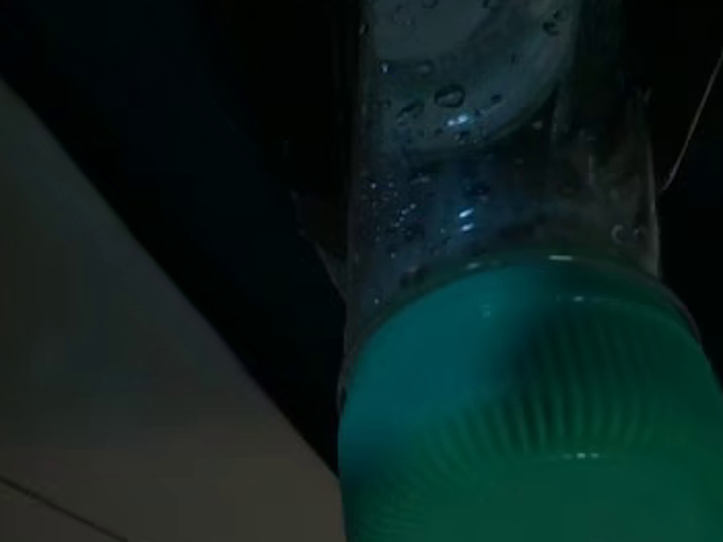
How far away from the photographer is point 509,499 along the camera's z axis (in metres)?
0.065

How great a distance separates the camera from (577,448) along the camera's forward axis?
62mm

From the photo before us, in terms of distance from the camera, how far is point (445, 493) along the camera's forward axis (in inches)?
2.57

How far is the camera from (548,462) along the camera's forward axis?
63mm

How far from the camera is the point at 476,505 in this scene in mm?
66

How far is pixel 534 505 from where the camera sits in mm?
65

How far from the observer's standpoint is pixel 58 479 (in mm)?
791
